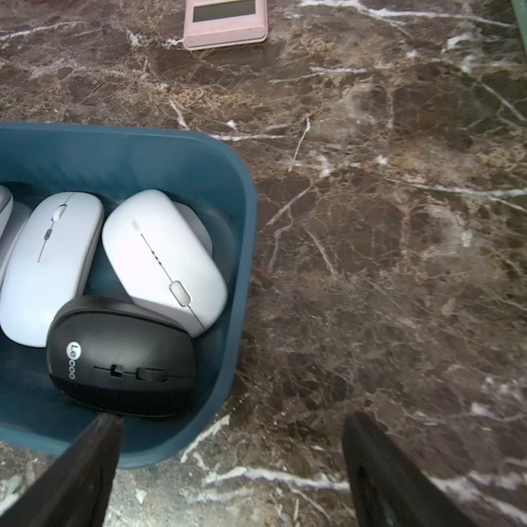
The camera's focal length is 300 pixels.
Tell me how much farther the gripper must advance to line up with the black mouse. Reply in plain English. The black mouse: 62 mm.
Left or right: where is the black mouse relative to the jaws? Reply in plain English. Should be left.
